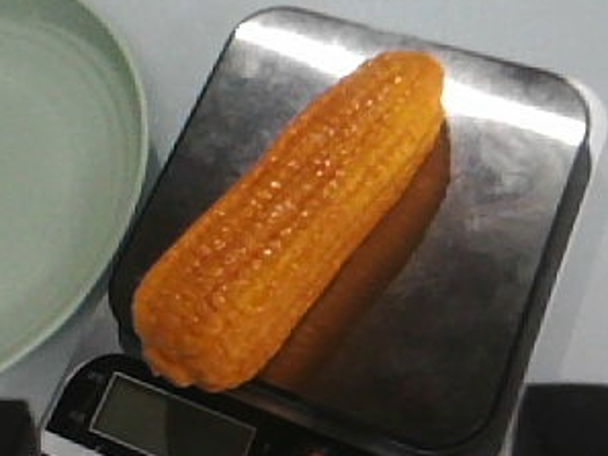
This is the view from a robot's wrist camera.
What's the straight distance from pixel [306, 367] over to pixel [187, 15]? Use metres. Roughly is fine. 0.18 metres.
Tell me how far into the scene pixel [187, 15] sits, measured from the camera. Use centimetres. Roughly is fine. 43 centimetres.
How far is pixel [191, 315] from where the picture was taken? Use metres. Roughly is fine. 0.29 metres.
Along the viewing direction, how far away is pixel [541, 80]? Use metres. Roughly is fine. 0.36 metres.
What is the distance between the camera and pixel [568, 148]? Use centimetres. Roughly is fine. 34 centimetres.
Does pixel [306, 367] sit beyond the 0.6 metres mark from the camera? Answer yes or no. No.
